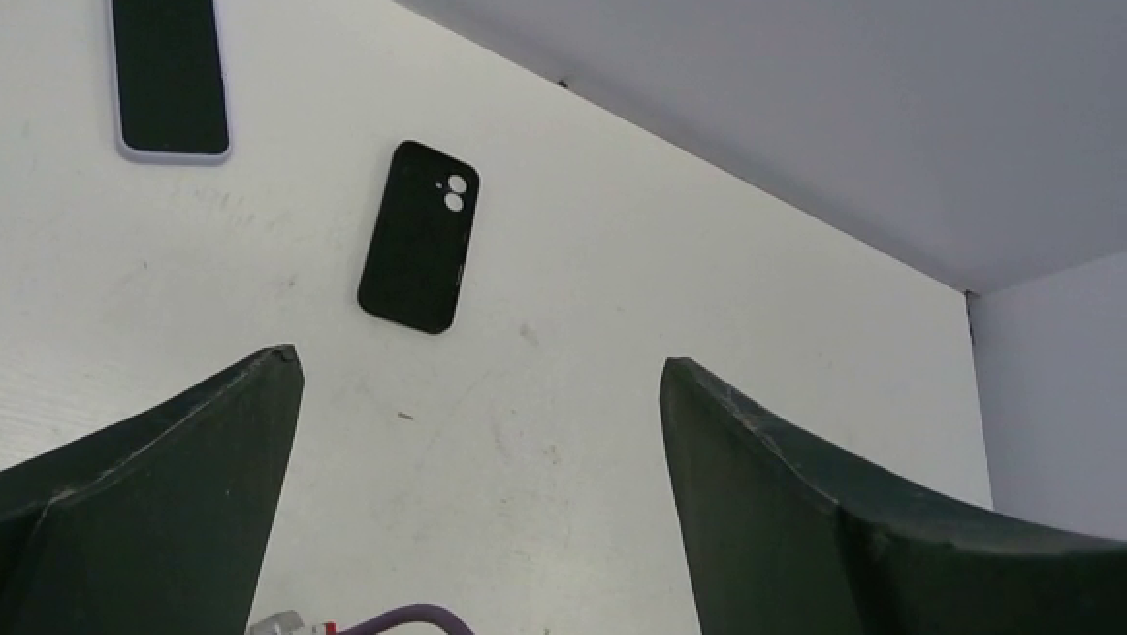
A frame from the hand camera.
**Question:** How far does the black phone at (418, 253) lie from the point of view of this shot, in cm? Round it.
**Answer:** 59 cm

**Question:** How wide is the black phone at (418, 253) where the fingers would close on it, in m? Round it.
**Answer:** 0.08 m

